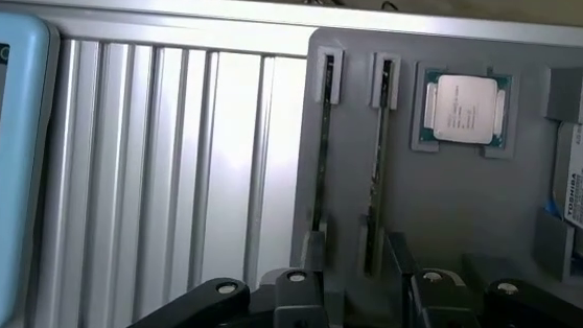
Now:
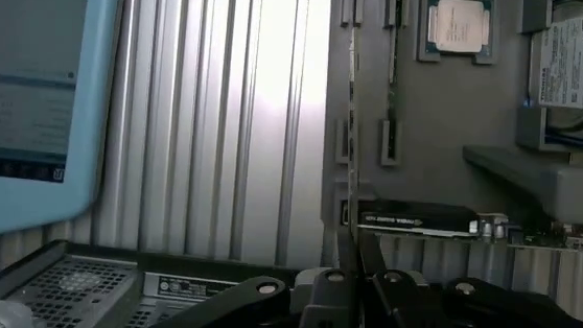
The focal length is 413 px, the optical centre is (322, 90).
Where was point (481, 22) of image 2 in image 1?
[493, 105]
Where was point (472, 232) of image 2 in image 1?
out of view
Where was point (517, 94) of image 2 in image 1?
[538, 194]
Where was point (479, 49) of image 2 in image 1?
[489, 140]
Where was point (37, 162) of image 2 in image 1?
out of view
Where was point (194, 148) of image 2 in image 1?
[141, 243]
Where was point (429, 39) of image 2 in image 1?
[426, 124]
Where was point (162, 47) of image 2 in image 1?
[104, 123]
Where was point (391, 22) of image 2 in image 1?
[375, 104]
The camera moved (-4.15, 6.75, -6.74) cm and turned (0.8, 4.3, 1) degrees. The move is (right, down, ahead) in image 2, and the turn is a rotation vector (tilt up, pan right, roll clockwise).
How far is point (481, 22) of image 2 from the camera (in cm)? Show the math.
In image 1: (493, 105)
Lens distortion: small
Corrected for the turn = (493, 105) rotated by (-0.8, -4.3, -1) degrees = (458, 108)
Disparity in y = 108 - 22 = 86 px
Pixels from centre = 108 - 90 = 18 px
Depth = (focal length * move down - pixels from centre * move ahead) / disparity = (413 * 6.75 - 18 * (-6.74)) / 86 = (2787.75 - (-121.32)) / 86 = 2909.07 / 86 = 33.8 cm
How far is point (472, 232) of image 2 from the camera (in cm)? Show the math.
In image 1: out of view, so can't triangulate
Estimated depth: about 27.0 cm
